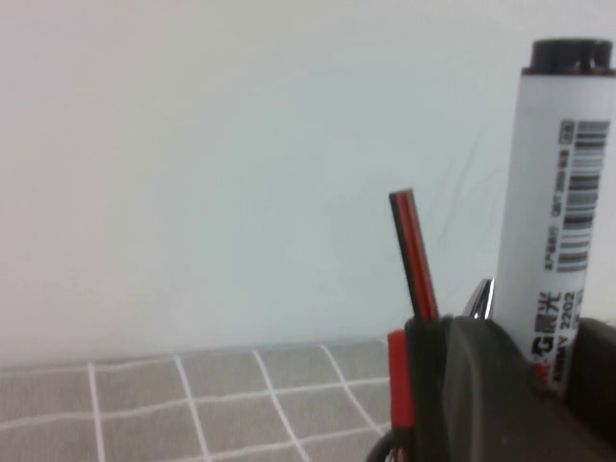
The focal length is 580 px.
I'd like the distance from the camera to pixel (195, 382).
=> About 366 millimeters from the camera.
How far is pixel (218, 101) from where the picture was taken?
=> About 314 millimeters.
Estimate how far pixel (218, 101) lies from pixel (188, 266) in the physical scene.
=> That's roughly 101 millimeters.
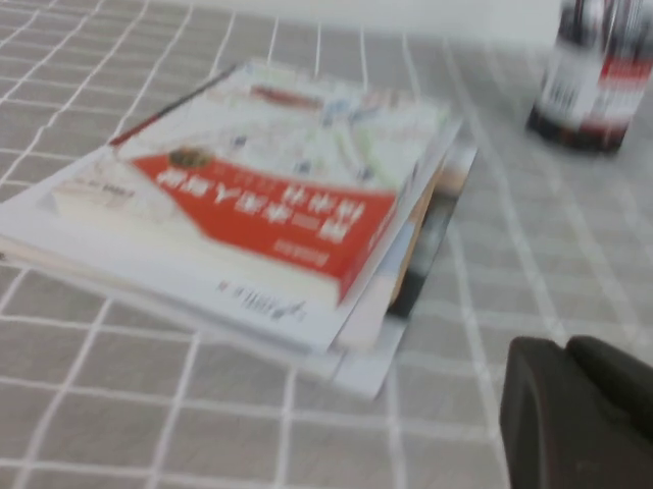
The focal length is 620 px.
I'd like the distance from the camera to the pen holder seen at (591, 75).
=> About 491 millimeters from the camera.
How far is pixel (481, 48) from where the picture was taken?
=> About 729 millimeters.
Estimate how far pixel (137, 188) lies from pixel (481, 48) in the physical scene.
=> That's roughly 513 millimeters.
